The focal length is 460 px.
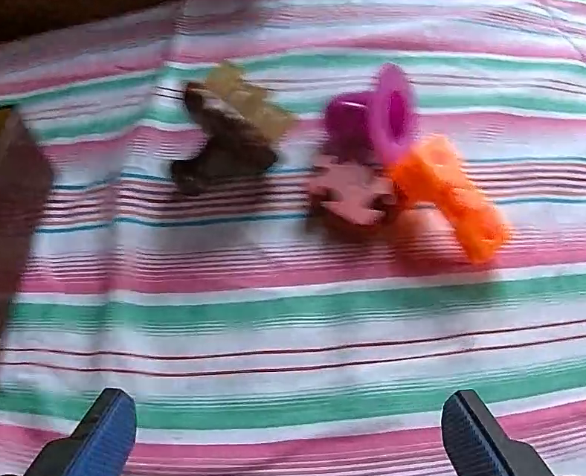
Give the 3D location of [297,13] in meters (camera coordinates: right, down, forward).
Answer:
(0.004, -0.176, 0.328)

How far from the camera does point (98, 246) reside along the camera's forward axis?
0.216 meters

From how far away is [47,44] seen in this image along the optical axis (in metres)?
0.341

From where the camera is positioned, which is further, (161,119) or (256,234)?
(161,119)

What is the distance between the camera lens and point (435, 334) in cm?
18.1

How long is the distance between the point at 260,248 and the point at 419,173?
0.262 ft

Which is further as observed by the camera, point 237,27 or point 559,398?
point 237,27

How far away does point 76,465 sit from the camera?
0.248ft

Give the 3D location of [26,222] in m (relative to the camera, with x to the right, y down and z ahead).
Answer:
(-0.138, -0.010, 0.209)

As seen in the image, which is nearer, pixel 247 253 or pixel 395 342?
pixel 395 342

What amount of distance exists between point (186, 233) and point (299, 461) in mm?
120

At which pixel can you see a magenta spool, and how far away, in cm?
(377,113), 20.6 cm

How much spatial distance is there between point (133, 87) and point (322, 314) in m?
0.207

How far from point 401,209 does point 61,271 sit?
170 mm

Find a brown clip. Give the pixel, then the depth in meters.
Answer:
(228,139), 0.203 meters

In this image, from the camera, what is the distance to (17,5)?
0.339 m

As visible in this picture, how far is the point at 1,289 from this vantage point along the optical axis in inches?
7.22

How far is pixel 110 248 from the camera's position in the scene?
0.704 feet

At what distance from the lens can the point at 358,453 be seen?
0.508 ft
